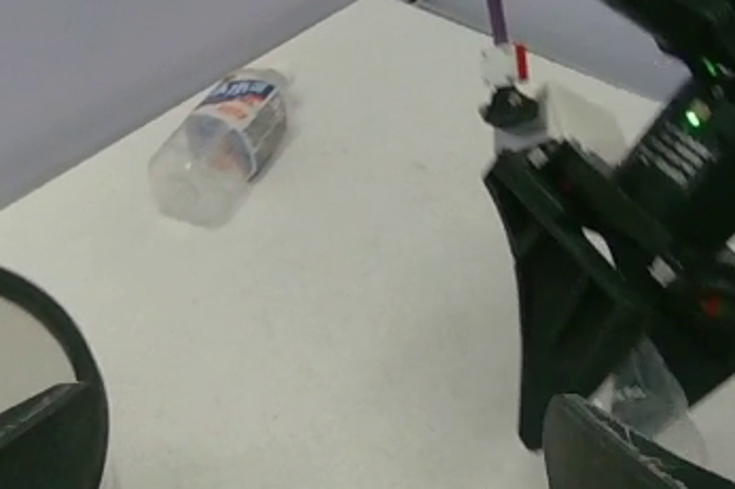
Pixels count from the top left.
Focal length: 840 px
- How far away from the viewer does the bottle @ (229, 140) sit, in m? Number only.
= 0.717
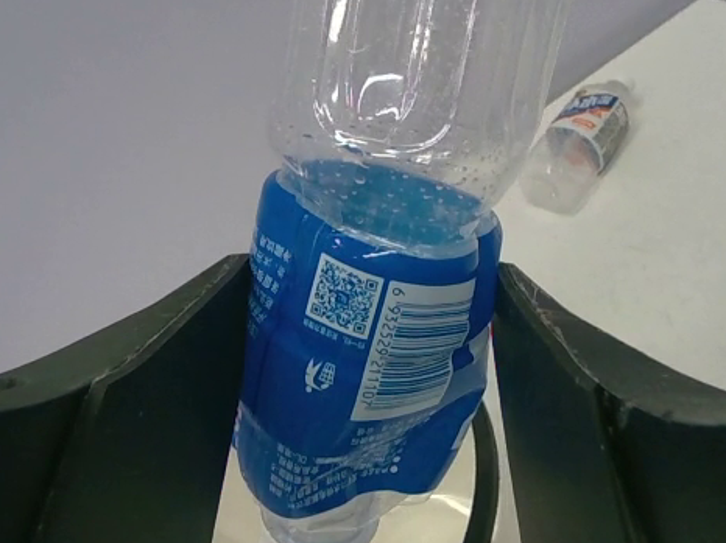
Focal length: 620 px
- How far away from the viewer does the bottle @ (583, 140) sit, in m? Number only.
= 0.661
